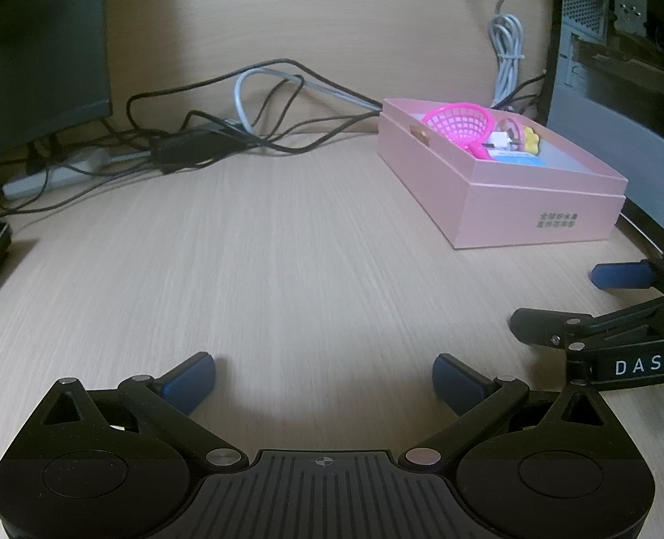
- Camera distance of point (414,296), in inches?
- approx. 7.6 inches
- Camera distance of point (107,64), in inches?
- approx. 8.6 inches
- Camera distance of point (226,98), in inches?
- approx. 15.3 inches
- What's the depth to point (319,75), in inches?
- approx. 15.3 inches
